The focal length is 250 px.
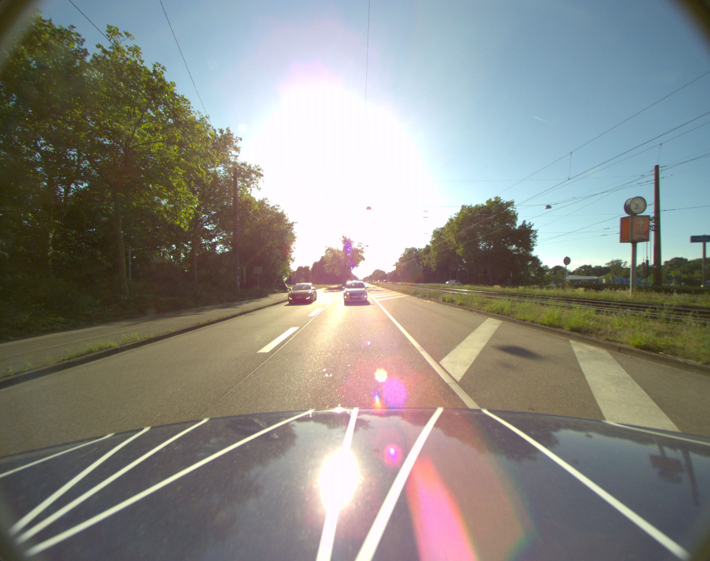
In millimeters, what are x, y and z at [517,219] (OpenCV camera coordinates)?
(34978, -13926, 54046)

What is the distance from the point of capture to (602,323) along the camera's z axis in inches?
228

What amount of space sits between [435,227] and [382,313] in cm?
7500

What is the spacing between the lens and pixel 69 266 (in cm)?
1741

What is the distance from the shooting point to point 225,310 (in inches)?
561

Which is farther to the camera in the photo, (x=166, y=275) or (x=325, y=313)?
(x=166, y=275)

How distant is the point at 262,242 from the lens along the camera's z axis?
36.3 metres

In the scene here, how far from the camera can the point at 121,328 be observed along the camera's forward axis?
905 centimetres

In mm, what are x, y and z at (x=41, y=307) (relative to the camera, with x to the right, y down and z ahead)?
(-11677, 887, 9247)

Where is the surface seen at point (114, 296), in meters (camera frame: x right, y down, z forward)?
(-10.61, 0.57, 10.93)

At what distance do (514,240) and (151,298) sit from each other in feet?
175

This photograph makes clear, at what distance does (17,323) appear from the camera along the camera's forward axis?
7228mm

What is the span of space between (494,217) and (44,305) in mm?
60332

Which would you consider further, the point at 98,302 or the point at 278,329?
the point at 98,302

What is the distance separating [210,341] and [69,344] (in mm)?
3489

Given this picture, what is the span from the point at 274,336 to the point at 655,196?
116 feet

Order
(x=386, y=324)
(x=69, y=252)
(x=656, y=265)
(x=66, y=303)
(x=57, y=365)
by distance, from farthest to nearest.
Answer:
1. (x=656, y=265)
2. (x=69, y=252)
3. (x=66, y=303)
4. (x=386, y=324)
5. (x=57, y=365)

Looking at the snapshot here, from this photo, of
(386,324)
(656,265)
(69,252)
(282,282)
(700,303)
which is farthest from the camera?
(282,282)

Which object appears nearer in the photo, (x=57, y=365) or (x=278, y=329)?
(x=57, y=365)

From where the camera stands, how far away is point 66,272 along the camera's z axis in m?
17.1

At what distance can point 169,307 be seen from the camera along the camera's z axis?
12860 mm

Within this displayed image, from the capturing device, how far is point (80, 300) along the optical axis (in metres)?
9.62

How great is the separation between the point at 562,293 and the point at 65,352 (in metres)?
23.1
